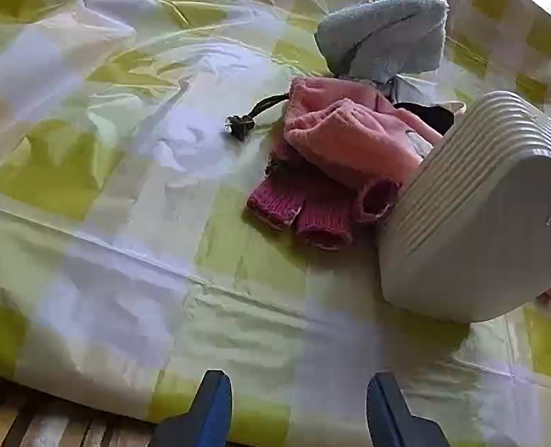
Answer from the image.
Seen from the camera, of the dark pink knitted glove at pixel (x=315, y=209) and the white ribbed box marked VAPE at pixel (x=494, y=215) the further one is the dark pink knitted glove.
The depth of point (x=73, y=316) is 6.1 inches.
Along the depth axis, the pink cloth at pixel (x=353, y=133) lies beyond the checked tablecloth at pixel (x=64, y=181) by 1.2 inches.
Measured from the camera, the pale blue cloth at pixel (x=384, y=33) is 11.5 inches away.
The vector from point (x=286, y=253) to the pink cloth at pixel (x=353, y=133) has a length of 2.9 inches.
